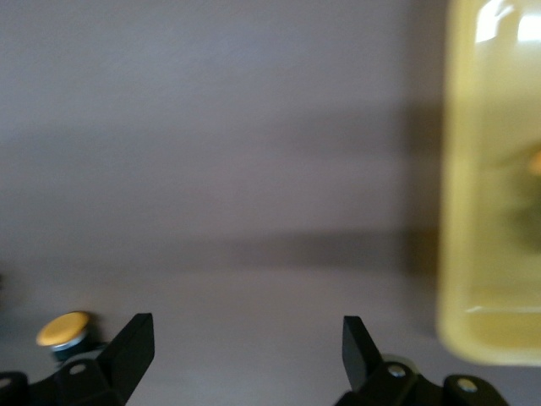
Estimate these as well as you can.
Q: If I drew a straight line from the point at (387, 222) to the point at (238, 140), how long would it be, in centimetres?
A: 12.3 cm
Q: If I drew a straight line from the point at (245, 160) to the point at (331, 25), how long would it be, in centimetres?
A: 10.4 cm
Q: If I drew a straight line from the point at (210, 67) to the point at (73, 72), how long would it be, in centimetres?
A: 10.4 cm
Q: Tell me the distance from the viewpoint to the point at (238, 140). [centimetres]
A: 23.5 cm
